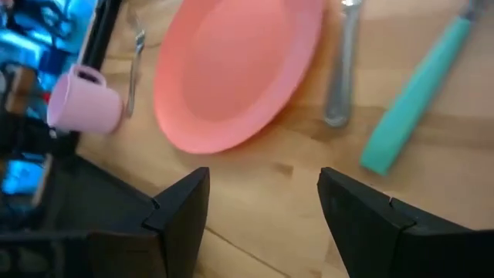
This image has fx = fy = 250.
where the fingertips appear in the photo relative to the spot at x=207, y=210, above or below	above
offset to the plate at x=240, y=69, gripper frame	left by 17mm, up by 28mm, forward by 198mm
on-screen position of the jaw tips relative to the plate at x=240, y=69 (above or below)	below
